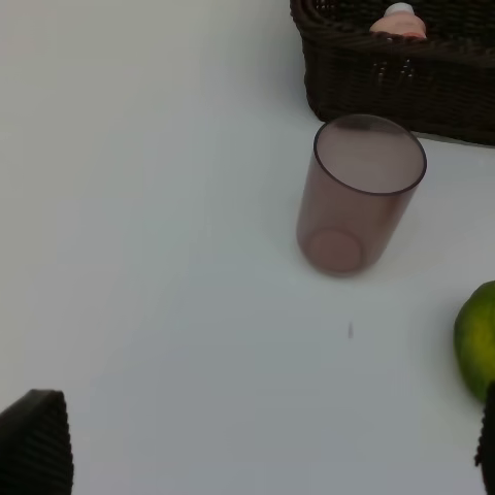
narrower than 5 centimetres, the mauve cup? no
For my depth test, please say which of the mauve cup and the dark brown basket is the farther object. the dark brown basket
What's the distance to the pink bottle from the camera position, in centimetres? Roughly is fine. Say it as you would aloud. fifty-three centimetres
Actual length of the mauve cup, please. Answer in centimetres. Roughly is fine. Say it as you would aloud. eleven centimetres
